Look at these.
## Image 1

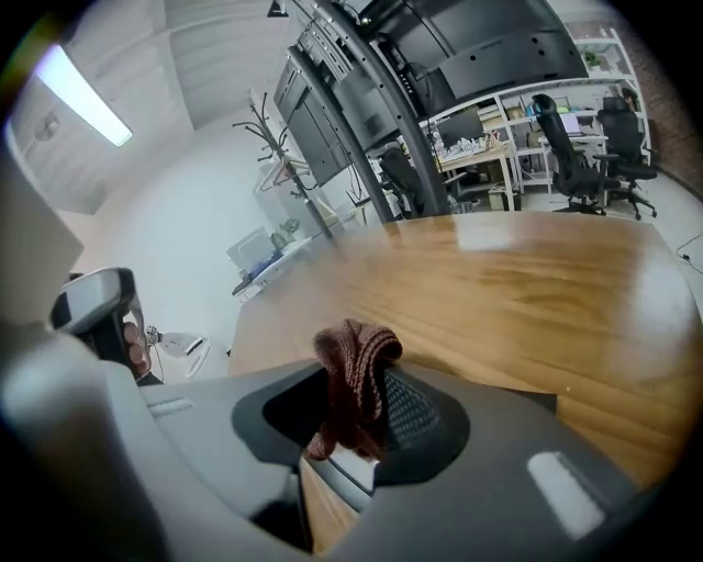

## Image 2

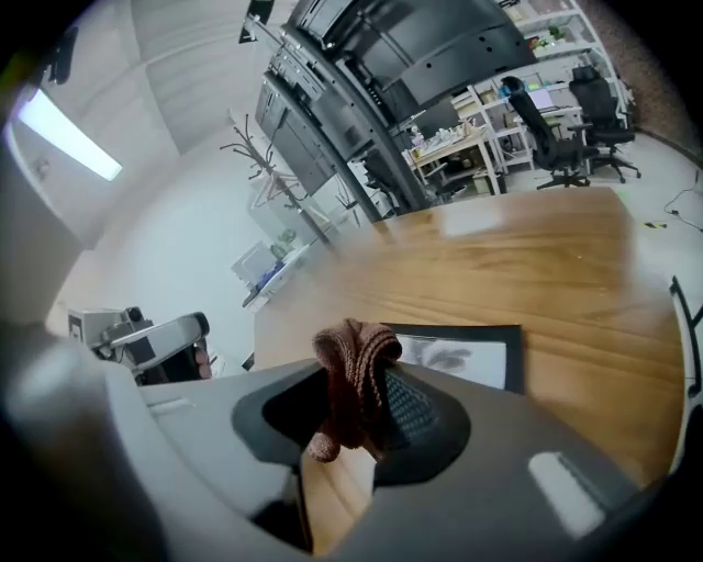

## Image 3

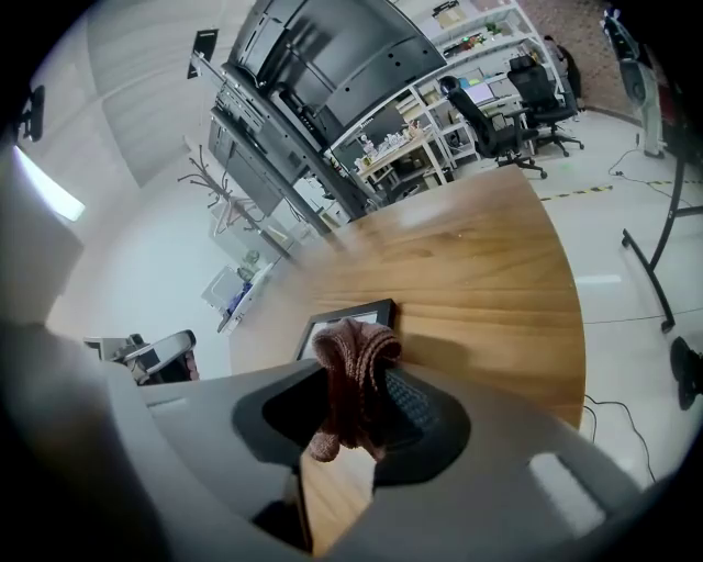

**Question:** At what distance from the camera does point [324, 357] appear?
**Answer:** Approximately 9.5 centimeters

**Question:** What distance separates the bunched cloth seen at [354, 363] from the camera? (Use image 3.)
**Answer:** Approximately 9.2 centimeters

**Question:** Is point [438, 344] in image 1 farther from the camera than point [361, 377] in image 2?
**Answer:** Yes

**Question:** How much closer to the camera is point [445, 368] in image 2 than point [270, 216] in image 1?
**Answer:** 158.7 centimeters

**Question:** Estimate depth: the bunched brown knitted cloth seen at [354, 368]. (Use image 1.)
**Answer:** Approximately 8.8 centimeters

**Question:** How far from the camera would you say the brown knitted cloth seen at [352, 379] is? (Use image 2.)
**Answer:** Approximately 8.7 centimeters

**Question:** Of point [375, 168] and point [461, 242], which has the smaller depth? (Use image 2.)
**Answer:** Point [461, 242]

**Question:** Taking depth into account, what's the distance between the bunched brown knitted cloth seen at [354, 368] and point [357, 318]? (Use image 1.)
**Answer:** Approximately 13.9 centimeters

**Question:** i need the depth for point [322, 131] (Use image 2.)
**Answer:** Approximately 46.5 centimeters

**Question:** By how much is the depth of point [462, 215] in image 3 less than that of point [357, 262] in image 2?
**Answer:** 21.3 centimeters

